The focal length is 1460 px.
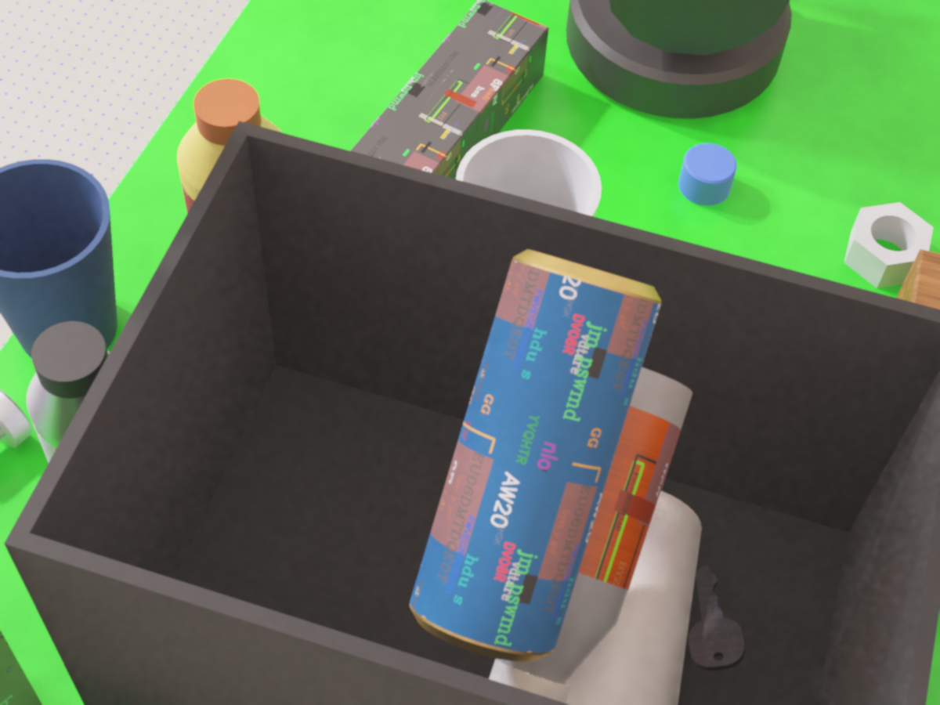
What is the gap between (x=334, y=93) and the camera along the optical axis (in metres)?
0.832

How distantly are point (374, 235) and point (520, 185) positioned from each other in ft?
0.353

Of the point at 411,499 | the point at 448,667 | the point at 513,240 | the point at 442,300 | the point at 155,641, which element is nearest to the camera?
the point at 448,667

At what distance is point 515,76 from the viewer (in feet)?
2.628

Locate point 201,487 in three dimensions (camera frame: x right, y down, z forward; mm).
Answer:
(-121, 61, 659)

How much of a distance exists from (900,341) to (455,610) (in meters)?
0.208

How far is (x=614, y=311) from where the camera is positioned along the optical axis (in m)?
0.476

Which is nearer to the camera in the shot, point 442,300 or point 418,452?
point 442,300

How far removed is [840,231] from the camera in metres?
0.790

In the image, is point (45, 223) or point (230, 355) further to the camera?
point (45, 223)

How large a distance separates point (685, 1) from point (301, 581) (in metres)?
0.363

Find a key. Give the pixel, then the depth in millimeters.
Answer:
(714, 630), 602 millimeters

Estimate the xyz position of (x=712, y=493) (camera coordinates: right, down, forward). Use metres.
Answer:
(0.115, 0.067, 0.693)

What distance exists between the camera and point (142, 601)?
1.587ft

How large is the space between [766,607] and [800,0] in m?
0.409

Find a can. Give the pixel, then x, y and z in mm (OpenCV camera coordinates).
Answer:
[533,457], at (21, 34, 478)

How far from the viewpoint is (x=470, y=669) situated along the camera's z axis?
0.639 m

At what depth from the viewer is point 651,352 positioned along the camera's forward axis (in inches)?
24.36

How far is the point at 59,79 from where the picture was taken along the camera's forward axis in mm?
1823
